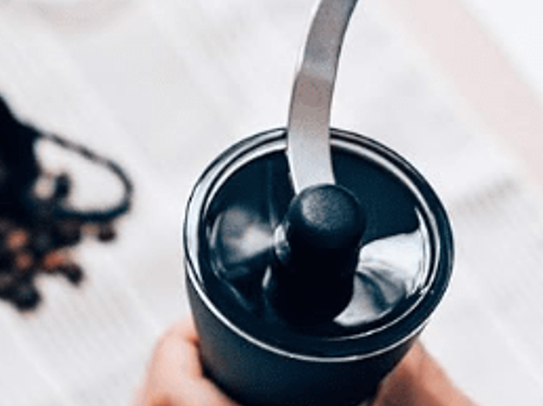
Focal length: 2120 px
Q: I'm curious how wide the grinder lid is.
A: 7.0 centimeters
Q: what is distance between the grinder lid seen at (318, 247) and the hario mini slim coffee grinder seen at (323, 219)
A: 0.7 centimeters
